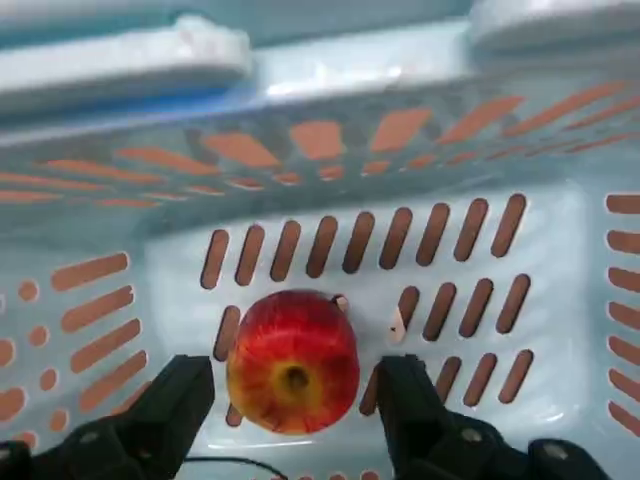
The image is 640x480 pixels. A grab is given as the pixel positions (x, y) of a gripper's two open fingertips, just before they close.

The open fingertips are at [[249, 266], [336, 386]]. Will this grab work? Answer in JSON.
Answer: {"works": false, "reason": "finger_hits_object"}

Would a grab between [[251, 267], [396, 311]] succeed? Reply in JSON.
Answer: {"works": false, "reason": "slips"}

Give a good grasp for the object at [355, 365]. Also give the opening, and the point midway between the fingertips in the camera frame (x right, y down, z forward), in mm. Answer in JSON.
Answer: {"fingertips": [[219, 331], [377, 375]], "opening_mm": 89, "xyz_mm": [-13, 59, 208]}

